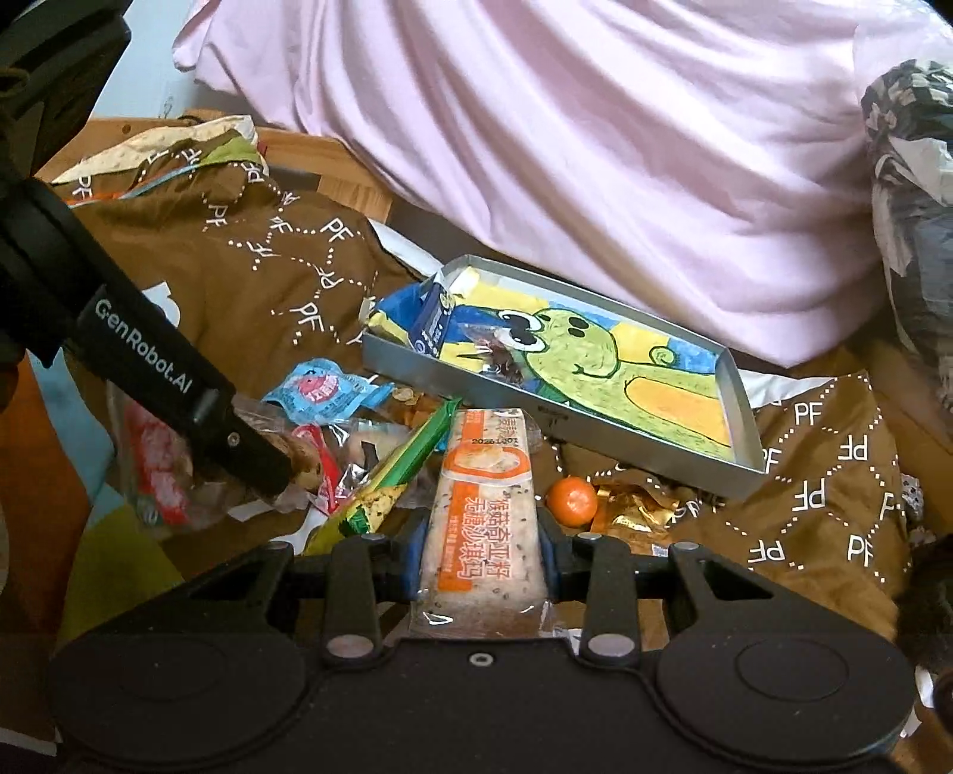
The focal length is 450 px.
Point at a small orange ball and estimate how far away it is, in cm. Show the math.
Position in the image: (570, 498)
Edge pixels: (559, 480), (588, 523)
Size in the image = √((588 - 559)² + (523 - 480)²) = 52 px
True size ≈ 3.4 cm
Distance = focal length × true size / size in the image = 450 × 3.4 / 52 = 29.4 cm
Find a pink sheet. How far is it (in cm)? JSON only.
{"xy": [666, 154], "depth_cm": 44.7}
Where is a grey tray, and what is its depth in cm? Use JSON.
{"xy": [567, 423], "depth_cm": 32.7}
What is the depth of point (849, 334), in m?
0.467
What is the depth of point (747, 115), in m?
0.418
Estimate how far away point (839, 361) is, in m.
0.472
